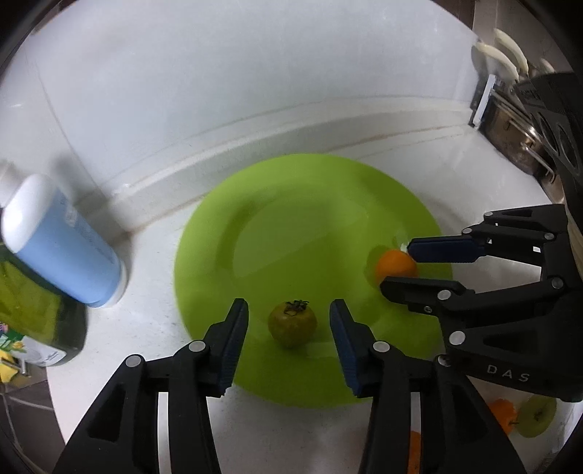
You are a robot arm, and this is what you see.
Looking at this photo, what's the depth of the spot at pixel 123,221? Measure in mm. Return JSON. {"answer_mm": 186}
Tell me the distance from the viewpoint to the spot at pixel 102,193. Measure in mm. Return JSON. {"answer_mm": 160}
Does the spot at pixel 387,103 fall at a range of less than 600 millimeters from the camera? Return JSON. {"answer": true}
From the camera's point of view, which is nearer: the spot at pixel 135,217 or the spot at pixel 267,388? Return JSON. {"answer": "spot at pixel 267,388"}
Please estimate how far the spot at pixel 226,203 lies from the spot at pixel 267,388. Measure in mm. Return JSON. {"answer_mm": 150}
